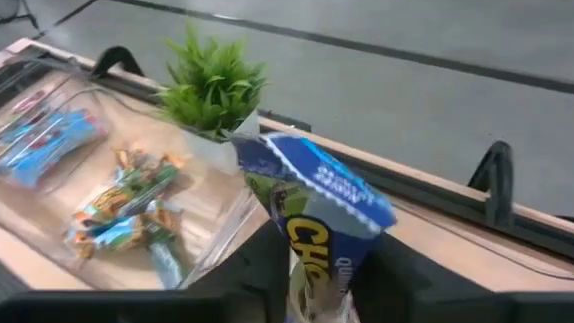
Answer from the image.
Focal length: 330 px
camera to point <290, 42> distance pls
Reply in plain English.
Point <290, 42> appears at a camera distance of 210.5 cm.
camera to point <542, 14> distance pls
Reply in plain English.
Point <542, 14> appears at a camera distance of 189.7 cm.
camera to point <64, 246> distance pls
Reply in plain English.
Point <64, 246> appears at a camera distance of 37.2 cm.
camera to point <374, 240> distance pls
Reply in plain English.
Point <374, 240> appears at a camera distance of 7.0 cm.
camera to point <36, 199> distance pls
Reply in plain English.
Point <36, 199> appears at a camera distance of 42.0 cm.
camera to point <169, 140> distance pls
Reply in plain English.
Point <169, 140> appears at a camera distance of 45.6 cm.
